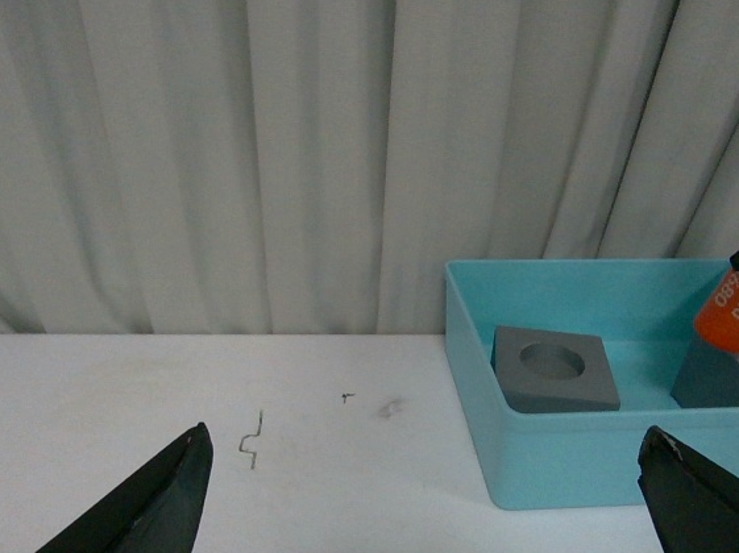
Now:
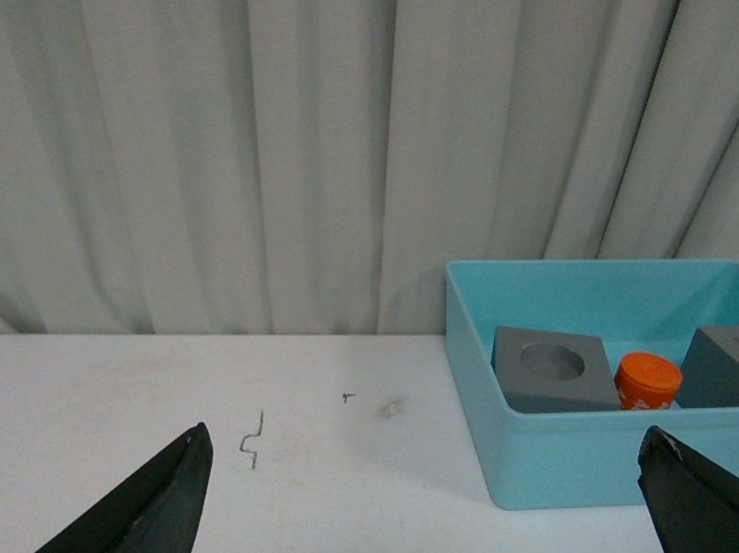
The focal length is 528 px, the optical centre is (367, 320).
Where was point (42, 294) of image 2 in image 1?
[41, 294]
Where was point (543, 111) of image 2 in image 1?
[543, 110]
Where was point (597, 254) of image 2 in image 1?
[597, 254]
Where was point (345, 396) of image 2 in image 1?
[345, 396]
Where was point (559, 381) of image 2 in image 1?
[559, 380]
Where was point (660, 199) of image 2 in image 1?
[660, 198]
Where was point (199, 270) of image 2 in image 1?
[198, 270]
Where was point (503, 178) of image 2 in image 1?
[503, 177]
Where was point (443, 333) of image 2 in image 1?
[442, 333]
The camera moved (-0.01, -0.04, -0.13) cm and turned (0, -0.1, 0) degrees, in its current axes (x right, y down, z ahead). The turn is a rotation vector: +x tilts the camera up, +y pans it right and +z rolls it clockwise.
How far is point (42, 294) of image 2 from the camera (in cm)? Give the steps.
Match in image 1: (41, 294)
Lens distortion: small
With the camera's turn undone = (41, 294) rotated by (0, 0.1, 0) degrees = (42, 294)
Shift in x = 42 - 42 = 0 px, too small to triangulate
Depth ~ 56.1 cm
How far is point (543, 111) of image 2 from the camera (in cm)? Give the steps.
Match in image 1: (543, 110)
Lens distortion: small
With the camera's turn undone = (543, 110) rotated by (0, 0.1, 0) degrees = (544, 110)
Shift in x = 544 - 543 = 1 px, too small to triangulate
Depth ~ 47.0 cm
